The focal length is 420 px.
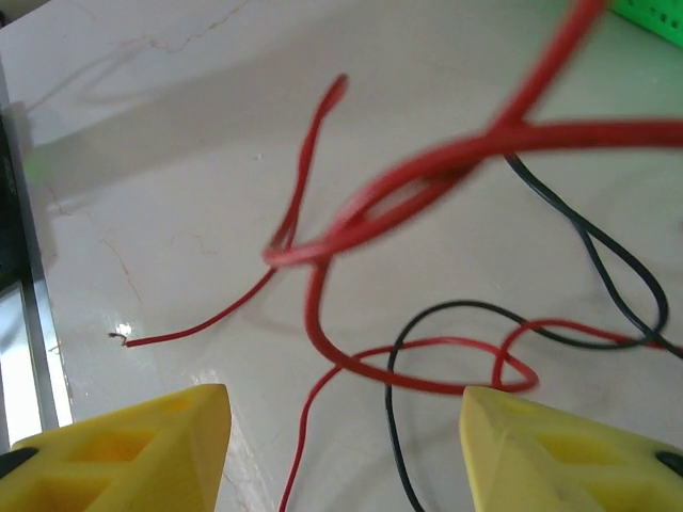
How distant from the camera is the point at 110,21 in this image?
15.95 inches

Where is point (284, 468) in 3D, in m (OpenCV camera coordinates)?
(-0.026, 0.099, 0.193)

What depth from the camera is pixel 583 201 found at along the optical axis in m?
0.217

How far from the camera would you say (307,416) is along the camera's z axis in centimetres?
20.1

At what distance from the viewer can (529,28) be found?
278 mm

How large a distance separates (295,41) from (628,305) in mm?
290

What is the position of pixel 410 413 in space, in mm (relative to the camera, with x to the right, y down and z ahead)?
(32, 72, 192)

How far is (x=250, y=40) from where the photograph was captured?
0.342 m

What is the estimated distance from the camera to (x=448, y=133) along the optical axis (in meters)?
0.255

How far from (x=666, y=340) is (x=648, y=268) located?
3.5 cm

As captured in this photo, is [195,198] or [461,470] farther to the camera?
[195,198]

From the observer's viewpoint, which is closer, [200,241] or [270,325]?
[270,325]

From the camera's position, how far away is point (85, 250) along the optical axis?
282mm

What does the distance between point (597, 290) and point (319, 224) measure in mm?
147

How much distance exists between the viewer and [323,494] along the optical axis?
0.607ft

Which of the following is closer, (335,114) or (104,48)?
(335,114)

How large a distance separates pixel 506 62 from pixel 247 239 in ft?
0.662
